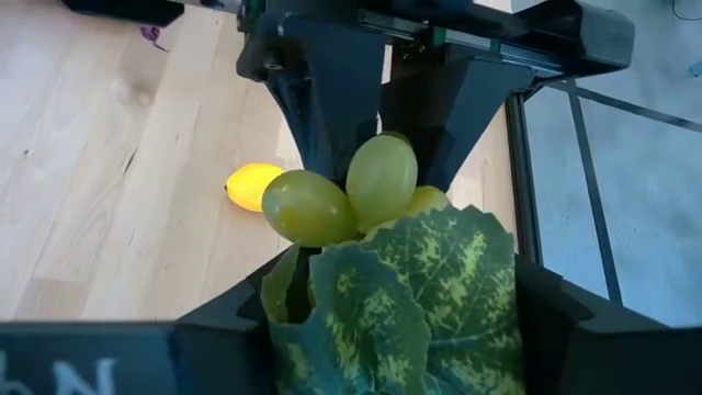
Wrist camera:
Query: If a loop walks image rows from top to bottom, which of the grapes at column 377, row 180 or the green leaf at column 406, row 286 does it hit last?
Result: the green leaf
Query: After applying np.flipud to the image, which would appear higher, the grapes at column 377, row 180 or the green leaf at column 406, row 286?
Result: the green leaf
